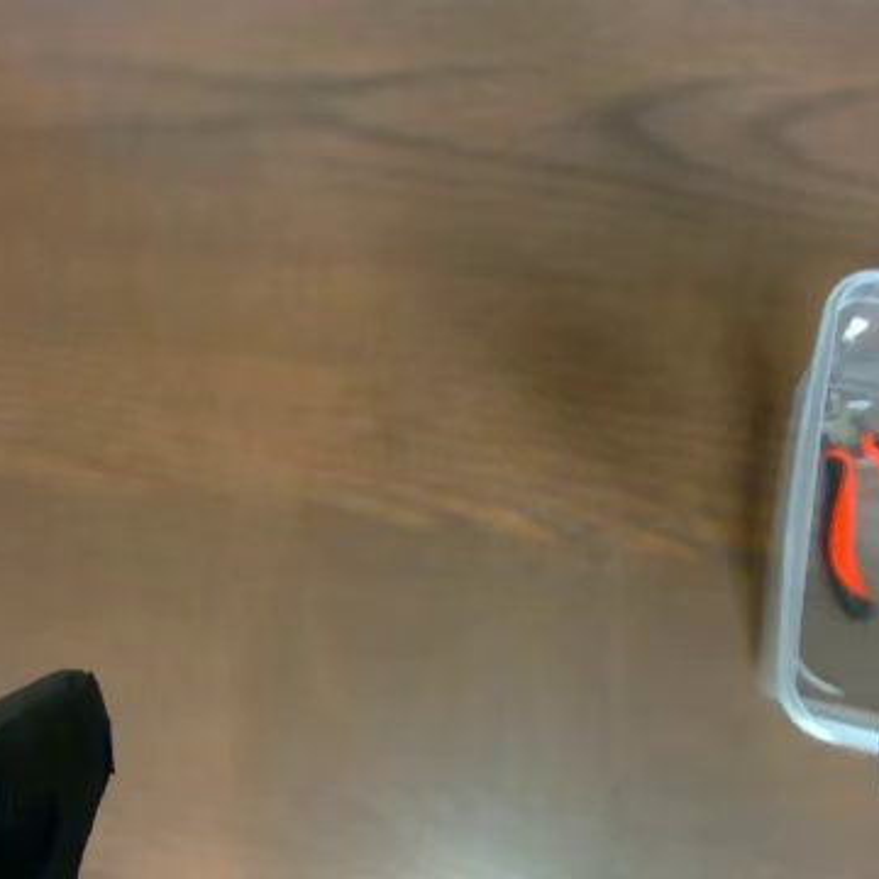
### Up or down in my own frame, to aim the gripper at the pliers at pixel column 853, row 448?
Down.

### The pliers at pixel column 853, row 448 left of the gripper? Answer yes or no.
No.

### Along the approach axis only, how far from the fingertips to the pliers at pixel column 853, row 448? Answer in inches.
About 11.1 in.

